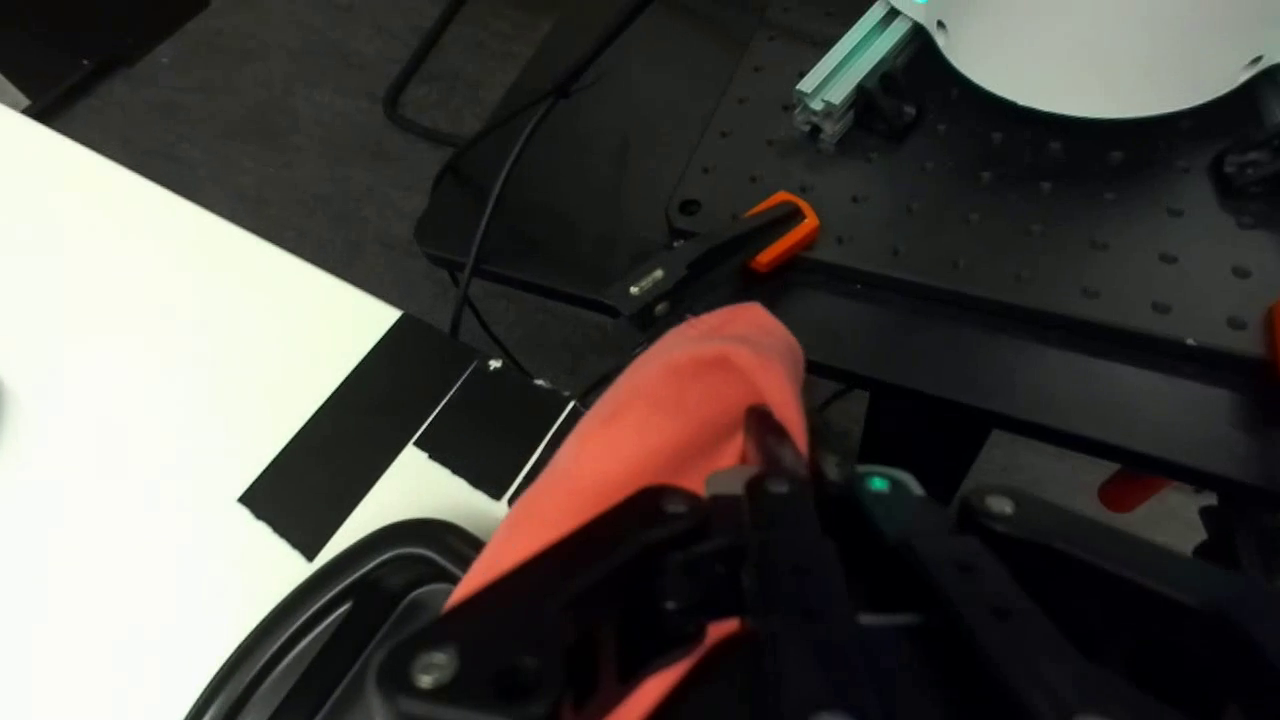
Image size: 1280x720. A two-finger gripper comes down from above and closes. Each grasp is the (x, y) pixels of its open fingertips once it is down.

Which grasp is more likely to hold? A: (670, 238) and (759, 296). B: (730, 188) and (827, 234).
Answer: A

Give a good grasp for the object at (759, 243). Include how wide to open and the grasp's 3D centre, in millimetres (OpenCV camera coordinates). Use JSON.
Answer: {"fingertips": [[671, 242], [735, 314]], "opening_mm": 50, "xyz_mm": [26, -38, 325]}

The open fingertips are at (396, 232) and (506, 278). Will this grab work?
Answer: No

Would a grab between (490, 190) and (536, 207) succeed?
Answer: Yes

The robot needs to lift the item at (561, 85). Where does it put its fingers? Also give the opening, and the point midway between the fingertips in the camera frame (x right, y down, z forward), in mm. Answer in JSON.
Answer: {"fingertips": [[457, 133], [554, 180]], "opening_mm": 73, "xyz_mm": [-76, -112, 399]}

